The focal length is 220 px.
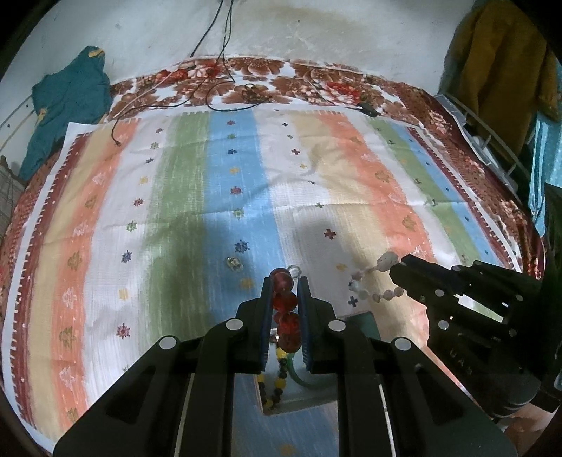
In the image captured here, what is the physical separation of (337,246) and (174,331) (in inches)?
10.75

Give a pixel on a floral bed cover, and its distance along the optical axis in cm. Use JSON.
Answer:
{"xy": [351, 88], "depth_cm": 71.8}

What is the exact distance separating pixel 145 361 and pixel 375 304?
31.4cm

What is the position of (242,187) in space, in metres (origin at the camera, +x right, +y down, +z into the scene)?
(-0.078, -0.082, 0.385)

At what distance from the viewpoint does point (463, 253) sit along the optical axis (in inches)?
15.00

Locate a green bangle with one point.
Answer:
[299, 376]

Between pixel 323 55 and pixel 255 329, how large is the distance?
106.1 cm

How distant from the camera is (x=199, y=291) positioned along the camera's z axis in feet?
0.883

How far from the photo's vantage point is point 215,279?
28.5cm

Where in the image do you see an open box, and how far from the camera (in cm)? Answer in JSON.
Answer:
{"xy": [365, 323], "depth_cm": 22.2}

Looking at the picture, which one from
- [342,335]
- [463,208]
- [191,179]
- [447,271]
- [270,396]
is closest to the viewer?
[342,335]

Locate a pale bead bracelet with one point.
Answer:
[372,287]

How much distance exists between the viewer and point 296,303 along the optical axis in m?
0.117

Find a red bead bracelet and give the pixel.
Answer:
(285, 309)

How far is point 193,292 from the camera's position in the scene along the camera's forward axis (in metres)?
0.266

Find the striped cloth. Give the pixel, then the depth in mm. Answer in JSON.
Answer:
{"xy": [197, 196], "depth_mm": 359}

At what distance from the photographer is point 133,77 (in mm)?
556

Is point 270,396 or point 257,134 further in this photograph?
point 257,134

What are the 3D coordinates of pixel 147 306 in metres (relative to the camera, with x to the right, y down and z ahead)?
(-0.188, 0.101, 0.240)

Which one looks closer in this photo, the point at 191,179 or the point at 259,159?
the point at 191,179

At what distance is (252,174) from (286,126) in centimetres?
21.8

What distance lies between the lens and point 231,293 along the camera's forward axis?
0.914 feet

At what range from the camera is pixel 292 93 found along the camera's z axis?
64.8 centimetres
